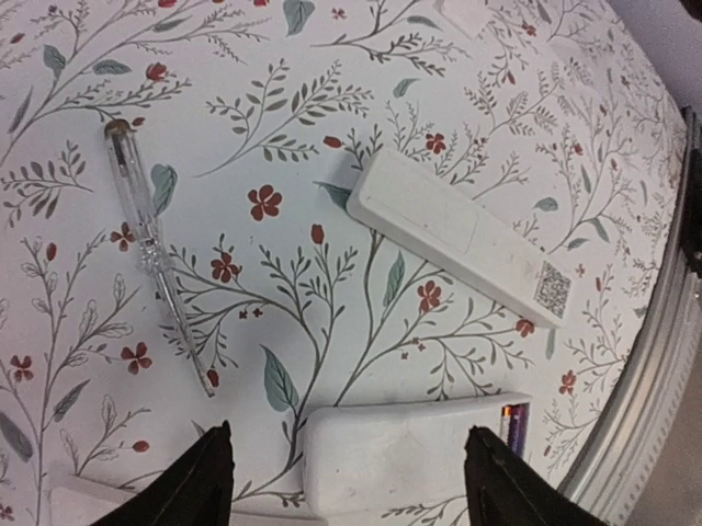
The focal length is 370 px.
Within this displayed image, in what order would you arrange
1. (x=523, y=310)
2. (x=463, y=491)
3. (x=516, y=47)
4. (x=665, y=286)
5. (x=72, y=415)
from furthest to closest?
1. (x=665, y=286)
2. (x=516, y=47)
3. (x=523, y=310)
4. (x=463, y=491)
5. (x=72, y=415)

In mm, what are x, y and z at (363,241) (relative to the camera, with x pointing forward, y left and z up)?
(184, -8, 8)

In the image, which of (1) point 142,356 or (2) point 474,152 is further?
(2) point 474,152

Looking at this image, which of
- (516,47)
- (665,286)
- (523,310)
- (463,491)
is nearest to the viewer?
(463,491)

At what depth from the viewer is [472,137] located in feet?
0.709

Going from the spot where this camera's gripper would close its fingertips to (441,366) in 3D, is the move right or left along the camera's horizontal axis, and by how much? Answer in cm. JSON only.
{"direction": "right", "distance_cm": 4.9}

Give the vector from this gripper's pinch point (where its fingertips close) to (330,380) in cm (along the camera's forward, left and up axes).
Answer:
(7.7, 0.9, -0.6)

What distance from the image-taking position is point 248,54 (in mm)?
177

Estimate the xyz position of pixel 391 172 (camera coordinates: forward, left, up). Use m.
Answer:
(0.170, -0.020, 0.040)

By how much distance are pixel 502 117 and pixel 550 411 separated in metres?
0.202

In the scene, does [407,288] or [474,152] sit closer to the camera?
[407,288]

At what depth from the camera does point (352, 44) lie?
0.199 m

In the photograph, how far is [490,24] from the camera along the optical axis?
0.794 ft

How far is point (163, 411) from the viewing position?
14.5 cm

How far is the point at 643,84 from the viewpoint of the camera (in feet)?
1.083

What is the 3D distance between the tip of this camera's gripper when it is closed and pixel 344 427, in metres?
0.062

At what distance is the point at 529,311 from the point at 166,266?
190mm

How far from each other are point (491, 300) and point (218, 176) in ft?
0.531

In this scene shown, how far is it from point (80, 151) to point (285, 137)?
0.343ft

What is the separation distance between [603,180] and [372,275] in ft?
0.755

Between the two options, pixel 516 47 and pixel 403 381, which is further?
pixel 516 47

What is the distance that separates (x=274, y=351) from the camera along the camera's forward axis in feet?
0.540

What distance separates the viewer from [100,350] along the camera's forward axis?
0.456ft

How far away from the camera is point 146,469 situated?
13.7 centimetres

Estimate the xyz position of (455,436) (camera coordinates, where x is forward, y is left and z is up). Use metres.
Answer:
(0.168, -0.054, -0.089)

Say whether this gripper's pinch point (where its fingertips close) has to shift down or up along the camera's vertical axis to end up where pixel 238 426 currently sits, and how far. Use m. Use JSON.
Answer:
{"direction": "down", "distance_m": 0.025}

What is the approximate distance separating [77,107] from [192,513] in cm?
18.7
